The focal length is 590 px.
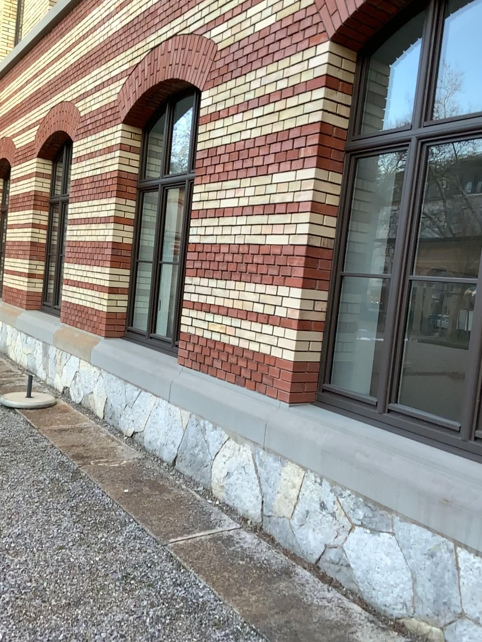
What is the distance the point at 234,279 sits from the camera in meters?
4.46

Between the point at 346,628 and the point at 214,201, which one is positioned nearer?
the point at 346,628

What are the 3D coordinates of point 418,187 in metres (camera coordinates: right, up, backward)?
(1.03, 0.78, -3.43)

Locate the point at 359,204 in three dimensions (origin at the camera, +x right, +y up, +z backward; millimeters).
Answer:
(835, 818, -4145)

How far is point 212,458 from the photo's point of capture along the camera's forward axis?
4.45 m

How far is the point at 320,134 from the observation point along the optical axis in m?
3.83

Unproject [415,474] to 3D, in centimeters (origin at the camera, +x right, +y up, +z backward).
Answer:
(87, -76, -294)

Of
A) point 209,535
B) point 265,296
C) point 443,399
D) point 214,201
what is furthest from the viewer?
point 214,201

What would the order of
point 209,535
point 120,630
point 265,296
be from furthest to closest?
point 265,296
point 209,535
point 120,630

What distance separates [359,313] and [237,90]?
1970mm

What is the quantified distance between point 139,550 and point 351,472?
4.32 feet

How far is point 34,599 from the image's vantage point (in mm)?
2852

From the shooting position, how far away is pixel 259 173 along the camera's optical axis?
13.9 ft

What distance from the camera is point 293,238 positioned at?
3.93m

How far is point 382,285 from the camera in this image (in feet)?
13.6

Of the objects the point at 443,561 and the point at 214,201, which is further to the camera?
the point at 214,201

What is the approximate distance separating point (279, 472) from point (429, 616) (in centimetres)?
126

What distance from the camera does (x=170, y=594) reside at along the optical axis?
9.89ft

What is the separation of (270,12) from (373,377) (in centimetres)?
268

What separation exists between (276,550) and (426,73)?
2.97 meters

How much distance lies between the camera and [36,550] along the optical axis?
3.35 m

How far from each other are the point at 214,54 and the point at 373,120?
1.55 metres
